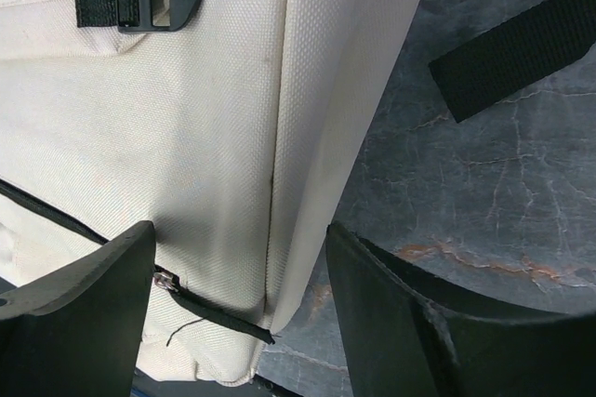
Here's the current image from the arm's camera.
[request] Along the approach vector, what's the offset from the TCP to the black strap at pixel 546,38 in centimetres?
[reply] 4.6 cm
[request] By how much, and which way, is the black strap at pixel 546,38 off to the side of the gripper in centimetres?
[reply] 10.8 cm right
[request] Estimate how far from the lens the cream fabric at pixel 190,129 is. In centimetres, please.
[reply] 13.3 cm
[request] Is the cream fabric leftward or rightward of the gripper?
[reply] left
